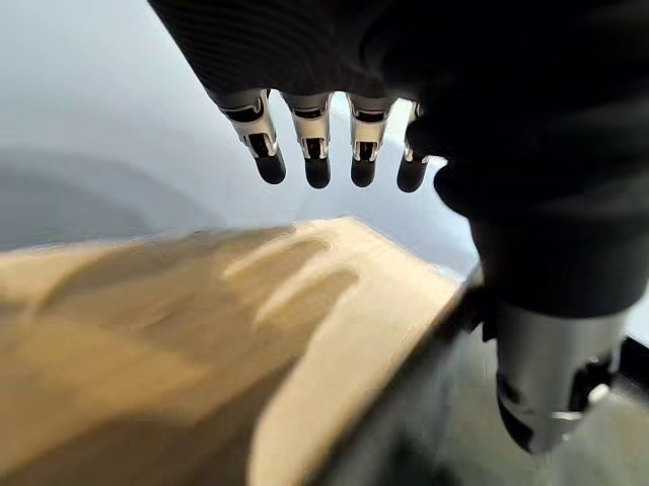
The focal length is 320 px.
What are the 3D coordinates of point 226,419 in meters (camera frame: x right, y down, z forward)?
(-0.034, 0.052, 0.103)

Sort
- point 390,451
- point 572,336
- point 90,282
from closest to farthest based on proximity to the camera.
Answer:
1. point 572,336
2. point 390,451
3. point 90,282

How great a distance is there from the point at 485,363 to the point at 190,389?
0.121 meters

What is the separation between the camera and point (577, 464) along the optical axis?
134mm

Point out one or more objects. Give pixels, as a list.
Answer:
- flat cardboard (204,335)

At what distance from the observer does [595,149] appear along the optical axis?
1.87 inches

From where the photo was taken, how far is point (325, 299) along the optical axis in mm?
154

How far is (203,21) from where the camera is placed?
6.7 centimetres

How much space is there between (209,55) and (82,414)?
0.360 feet

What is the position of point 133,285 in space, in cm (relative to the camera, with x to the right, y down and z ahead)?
(-8.9, 1.1, 14.2)

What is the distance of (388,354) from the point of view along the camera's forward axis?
12.6 cm

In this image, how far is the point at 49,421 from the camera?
9.5 centimetres

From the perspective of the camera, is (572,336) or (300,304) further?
(300,304)

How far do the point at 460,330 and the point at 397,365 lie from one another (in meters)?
0.026

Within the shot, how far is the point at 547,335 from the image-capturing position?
0.069 metres

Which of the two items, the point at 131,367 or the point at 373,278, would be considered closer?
the point at 131,367

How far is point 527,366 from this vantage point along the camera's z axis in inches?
2.97

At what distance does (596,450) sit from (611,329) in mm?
104
